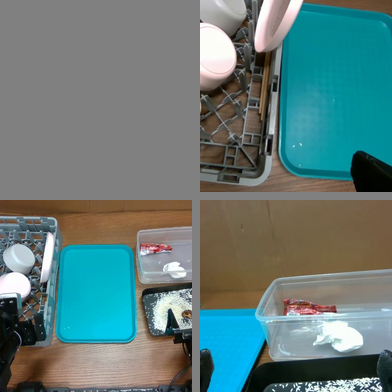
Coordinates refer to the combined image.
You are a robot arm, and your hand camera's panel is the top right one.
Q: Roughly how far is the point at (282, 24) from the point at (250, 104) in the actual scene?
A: around 7.0 in
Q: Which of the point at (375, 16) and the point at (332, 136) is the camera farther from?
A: the point at (375, 16)
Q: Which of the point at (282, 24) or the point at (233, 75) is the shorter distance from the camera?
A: the point at (282, 24)
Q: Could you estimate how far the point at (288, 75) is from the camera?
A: around 15.5 in
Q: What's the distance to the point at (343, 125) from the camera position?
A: around 15.1 in
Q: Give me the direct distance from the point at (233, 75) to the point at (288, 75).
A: around 4.8 in
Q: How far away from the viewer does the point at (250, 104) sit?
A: around 13.7 in
